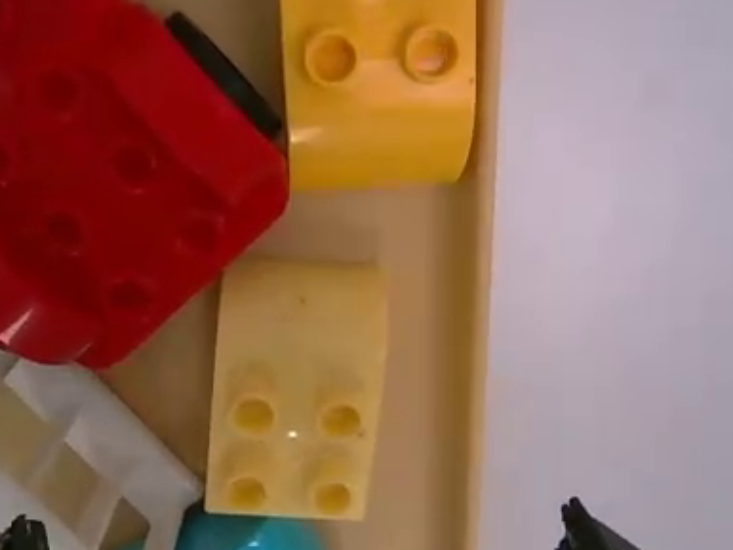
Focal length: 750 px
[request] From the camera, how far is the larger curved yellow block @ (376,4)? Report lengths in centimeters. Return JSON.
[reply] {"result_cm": 11.9}
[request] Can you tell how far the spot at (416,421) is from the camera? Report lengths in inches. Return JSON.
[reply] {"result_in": 6.6}
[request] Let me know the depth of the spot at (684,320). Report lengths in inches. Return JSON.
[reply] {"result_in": 6.7}
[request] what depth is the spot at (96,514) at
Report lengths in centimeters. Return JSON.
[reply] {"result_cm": 14.0}
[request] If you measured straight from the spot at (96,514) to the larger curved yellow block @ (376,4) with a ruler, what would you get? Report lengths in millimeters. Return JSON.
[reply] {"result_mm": 107}
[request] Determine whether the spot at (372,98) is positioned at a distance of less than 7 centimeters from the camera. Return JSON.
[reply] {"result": false}
